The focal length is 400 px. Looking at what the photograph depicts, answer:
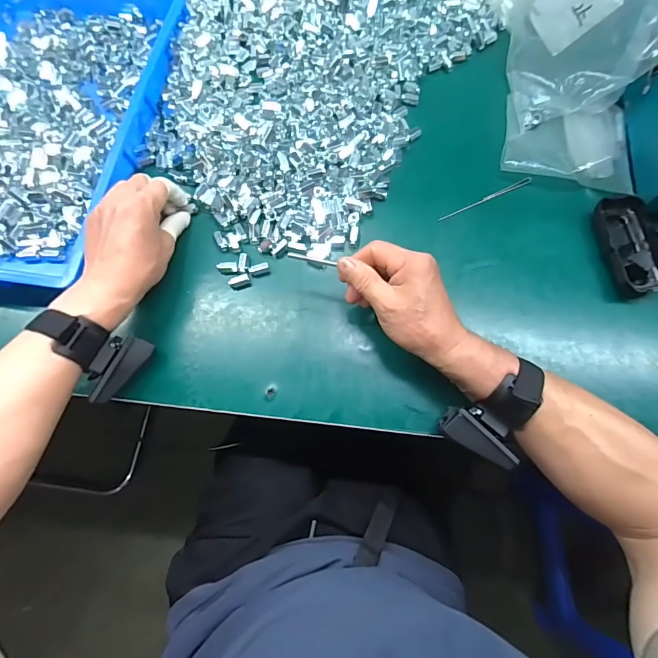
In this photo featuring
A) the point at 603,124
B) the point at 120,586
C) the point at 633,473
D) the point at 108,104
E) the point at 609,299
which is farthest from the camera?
the point at 120,586

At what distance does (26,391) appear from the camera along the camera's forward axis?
311mm

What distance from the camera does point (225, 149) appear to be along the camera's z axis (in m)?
0.447

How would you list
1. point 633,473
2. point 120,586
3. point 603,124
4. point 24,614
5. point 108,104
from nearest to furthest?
1. point 633,473
2. point 603,124
3. point 108,104
4. point 24,614
5. point 120,586

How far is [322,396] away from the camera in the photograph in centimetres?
40.6

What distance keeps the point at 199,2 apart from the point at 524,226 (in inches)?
20.92

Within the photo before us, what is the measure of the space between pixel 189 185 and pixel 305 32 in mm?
248

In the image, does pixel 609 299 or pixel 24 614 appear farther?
pixel 24 614

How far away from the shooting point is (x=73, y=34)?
20.75 inches

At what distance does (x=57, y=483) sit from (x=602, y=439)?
116.1cm

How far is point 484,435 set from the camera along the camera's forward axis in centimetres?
34.8

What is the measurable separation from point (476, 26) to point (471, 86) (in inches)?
3.63

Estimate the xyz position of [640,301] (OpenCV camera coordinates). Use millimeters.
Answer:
(331, -30, 400)

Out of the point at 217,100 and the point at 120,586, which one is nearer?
the point at 217,100

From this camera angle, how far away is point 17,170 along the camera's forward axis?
459 mm

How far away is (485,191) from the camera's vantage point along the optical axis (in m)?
0.450

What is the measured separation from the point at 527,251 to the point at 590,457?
0.710 feet

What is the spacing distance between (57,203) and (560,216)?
0.565 m

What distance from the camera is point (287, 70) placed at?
0.491 m

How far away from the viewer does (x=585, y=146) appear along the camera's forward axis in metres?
0.438

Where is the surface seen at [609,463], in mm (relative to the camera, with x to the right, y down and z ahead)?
(221, 104, 305)

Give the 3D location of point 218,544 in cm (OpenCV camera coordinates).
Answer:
(-12.1, 23.9, 47.2)

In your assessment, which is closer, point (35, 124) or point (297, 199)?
point (297, 199)
